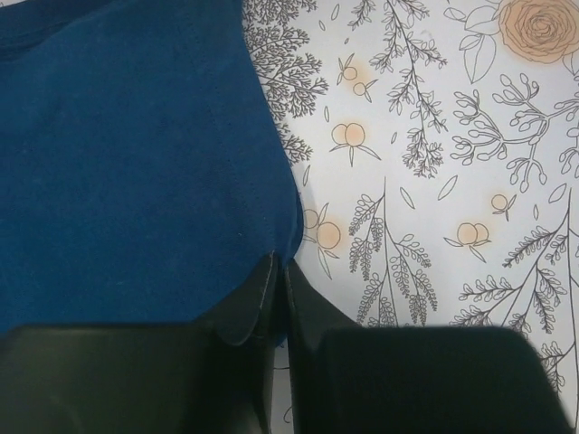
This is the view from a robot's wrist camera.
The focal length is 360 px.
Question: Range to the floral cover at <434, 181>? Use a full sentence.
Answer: The photo places the floral cover at <434, 181> at a depth of 15.7 cm.

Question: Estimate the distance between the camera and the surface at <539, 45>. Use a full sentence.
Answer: The camera is separated from the surface at <539, 45> by 16.4 cm.

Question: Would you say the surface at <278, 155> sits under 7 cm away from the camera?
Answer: No

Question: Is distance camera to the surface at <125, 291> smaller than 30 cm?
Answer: Yes

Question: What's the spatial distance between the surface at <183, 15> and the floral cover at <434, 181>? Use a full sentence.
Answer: The estimated distance from the floral cover at <434, 181> to the surface at <183, 15> is 14.0 cm.

